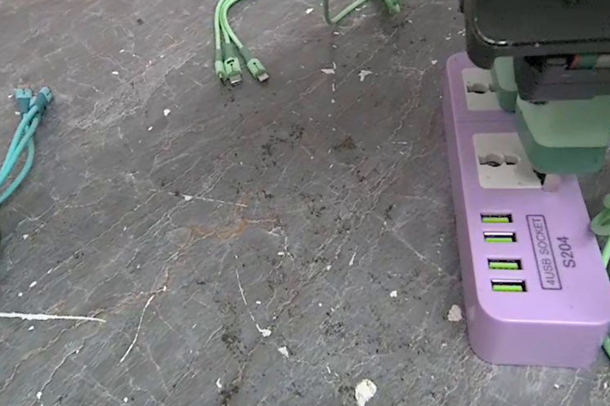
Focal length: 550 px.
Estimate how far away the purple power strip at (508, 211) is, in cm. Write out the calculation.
Physical span ≈ 5.2 cm
Edge pixels: (456, 217), (584, 203)
Span in pixels = √((584 − 456)² + (217 − 203)²) = 129 px
Depth = focal length × physical span / span in pixels = 550 × 5.2 / 129 = 22.2 cm
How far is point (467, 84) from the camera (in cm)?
27.0
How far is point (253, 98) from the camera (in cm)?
36.0
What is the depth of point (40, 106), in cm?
37.3
